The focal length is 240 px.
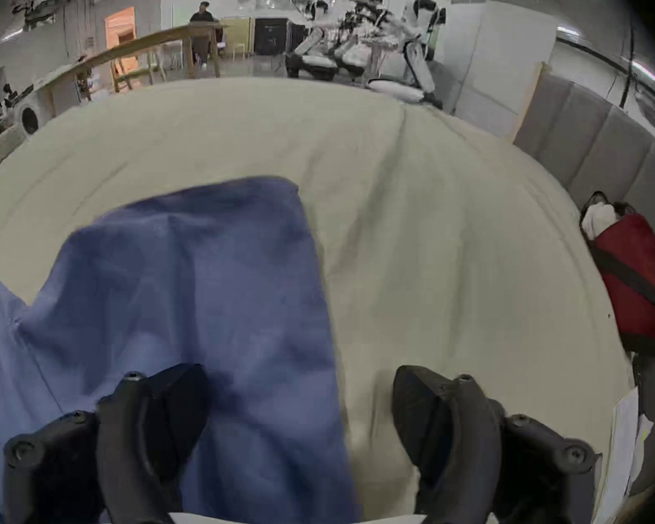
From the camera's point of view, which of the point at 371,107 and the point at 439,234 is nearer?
the point at 439,234

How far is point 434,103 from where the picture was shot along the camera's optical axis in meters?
1.626

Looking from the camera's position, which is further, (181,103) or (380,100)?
(380,100)

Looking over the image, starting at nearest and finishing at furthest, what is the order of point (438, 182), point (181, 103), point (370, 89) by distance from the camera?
1. point (438, 182)
2. point (181, 103)
3. point (370, 89)

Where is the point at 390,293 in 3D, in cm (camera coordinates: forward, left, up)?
(13.6, -3.8, -1.9)

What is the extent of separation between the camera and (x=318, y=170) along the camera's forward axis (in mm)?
202

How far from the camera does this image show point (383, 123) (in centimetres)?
34.4

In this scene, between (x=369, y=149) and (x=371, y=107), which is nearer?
(x=369, y=149)

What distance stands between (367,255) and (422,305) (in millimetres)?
47

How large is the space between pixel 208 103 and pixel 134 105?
0.253m

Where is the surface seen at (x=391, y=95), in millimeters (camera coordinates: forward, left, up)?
(1620, -576, 1382)

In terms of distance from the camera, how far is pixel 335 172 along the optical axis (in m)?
0.205

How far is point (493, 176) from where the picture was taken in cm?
30.3

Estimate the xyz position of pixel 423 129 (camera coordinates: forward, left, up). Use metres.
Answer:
(0.373, -0.183, 0.243)

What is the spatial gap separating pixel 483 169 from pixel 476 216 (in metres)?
0.176

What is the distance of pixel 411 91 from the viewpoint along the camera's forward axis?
1.603 m

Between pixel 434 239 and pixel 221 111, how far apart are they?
0.344 metres

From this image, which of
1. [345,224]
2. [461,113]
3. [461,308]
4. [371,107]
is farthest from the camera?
[461,113]

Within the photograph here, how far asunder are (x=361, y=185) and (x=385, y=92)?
2.035 metres

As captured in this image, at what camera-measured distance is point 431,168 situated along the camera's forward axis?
0.256m

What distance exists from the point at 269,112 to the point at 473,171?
0.312 meters

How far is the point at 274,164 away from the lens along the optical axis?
0.654 feet

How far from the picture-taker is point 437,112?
1.861 feet
